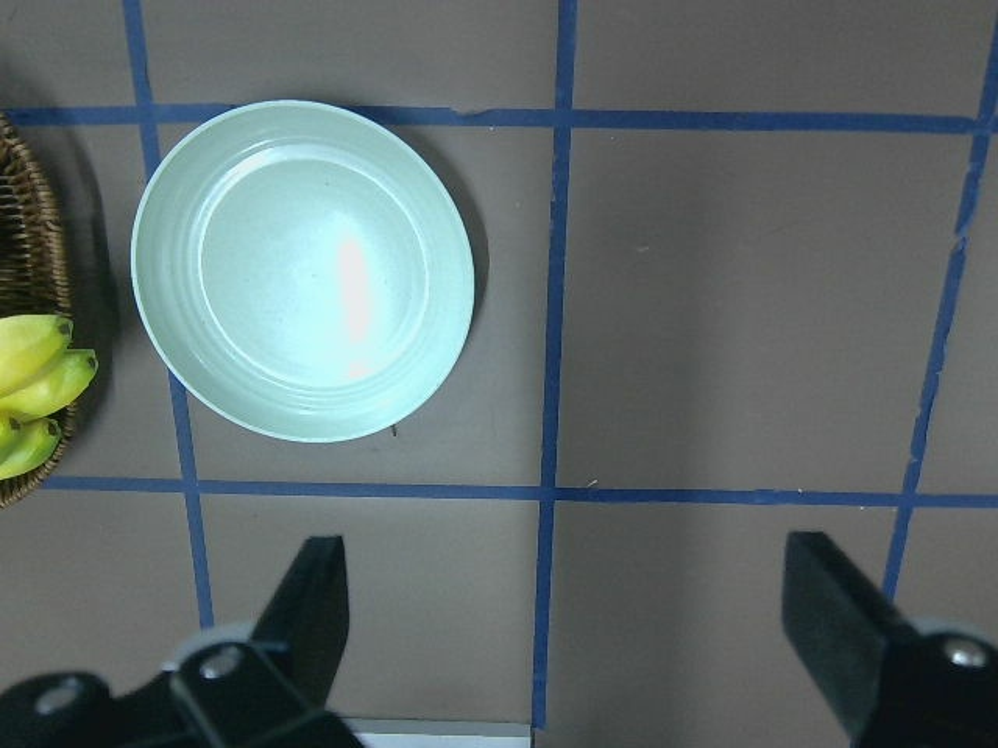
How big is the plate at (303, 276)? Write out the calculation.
Actual span ≈ 19.3 cm
Opposite edges: (131, 271), (471, 271)
Apparent span = 471 - 131 = 340 px
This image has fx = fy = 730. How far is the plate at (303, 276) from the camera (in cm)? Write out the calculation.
Depth = focal length * actual span / apparent span = 730 * 19.3 / 340 = 41.4 cm
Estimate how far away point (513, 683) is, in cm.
53.0
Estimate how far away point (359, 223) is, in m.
0.424
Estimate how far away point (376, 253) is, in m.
0.430
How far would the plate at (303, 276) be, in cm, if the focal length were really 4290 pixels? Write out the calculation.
Depth = focal length * actual span / apparent span = 4290 * 19.3 / 340 = 243.5 cm
